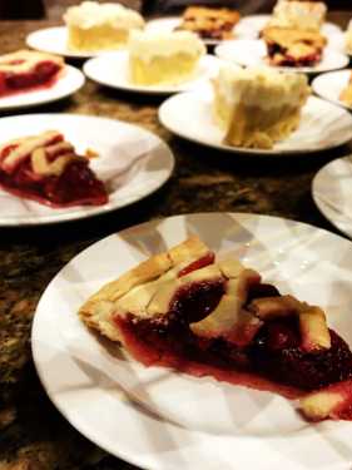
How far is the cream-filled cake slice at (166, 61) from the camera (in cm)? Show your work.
Endpoints: (128, 53), (205, 53)
Actual size: about 8.2 cm
Apparent size = 205 - 128 = 77 px
Focal length: about 560 px
Distance from the camera = focal length * actual size / apparent size = 560 * 8.2 / 77 = 59.6 cm
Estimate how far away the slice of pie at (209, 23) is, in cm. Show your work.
Endpoints: (181, 18), (238, 22)
Actual size: about 8.1 cm
Apparent size = sqrt((238 - 181)^2 + (22 - 18)^2) = 57 px
Distance from the camera = focal length * actual size / apparent size = 560 * 8.1 / 57 = 79.6 cm
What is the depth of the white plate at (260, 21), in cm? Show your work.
Endpoints: (232, 30), (340, 27)
Actual size: about 16.8 cm
Apparent size = sqrt((340 - 232)^2 + (30 - 27)^2) = 108 px
Distance from the camera = focal length * actual size / apparent size = 560 * 16.8 / 108 = 87.1 cm
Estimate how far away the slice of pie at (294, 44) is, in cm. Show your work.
Endpoints: (261, 37), (326, 44)
Actual size: about 8.0 cm
Apparent size = sqrt((326 - 261)^2 + (44 - 37)^2) = 65 px
Distance from the camera = focal length * actual size / apparent size = 560 * 8.0 / 65 = 68.9 cm
